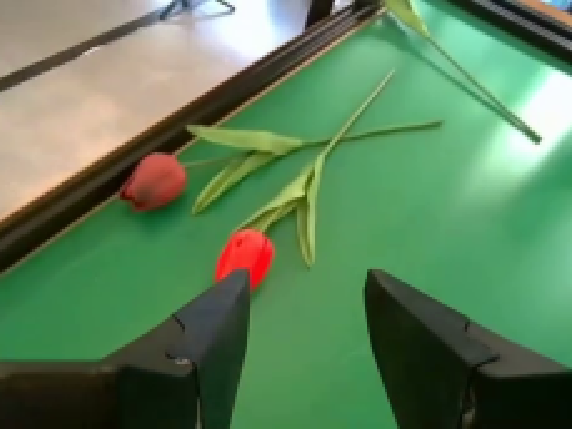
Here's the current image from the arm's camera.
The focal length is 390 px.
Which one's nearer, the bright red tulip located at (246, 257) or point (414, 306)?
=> Point (414, 306)
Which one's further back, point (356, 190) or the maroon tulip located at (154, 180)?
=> Point (356, 190)
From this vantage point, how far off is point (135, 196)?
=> Roughly 255 mm
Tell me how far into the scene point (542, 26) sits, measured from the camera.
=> Roughly 562 mm
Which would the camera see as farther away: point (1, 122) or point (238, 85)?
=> Point (1, 122)
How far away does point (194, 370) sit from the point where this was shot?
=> Roughly 58 mm
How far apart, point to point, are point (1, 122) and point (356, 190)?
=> Roughly 1480 mm
